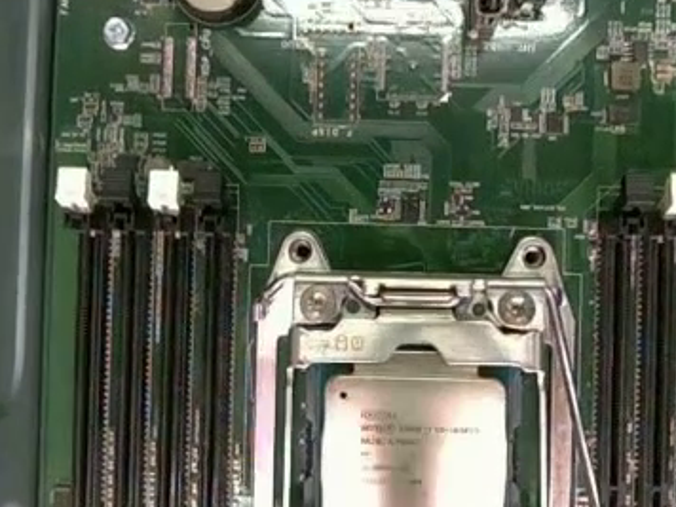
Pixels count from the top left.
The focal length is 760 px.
Euclidean distance the surface at (x=540, y=340) to the surface at (x=289, y=160)	7.3 centimetres.
the surface at (x=547, y=40) depth value	18.1 centimetres.
the surface at (x=563, y=103) z-depth	18.1 centimetres.
the surface at (x=192, y=297) depth from viewpoint	18.1 centimetres.
camera-to-surface at (x=48, y=202) distance	18.5 centimetres.
point-to-point distance the surface at (x=192, y=297)–the surface at (x=547, y=40)	10.6 centimetres.
3D distance between the surface at (x=390, y=181) and the surface at (x=563, y=103)	4.6 centimetres.
the surface at (x=540, y=340) depth (from camera)	17.4 centimetres.
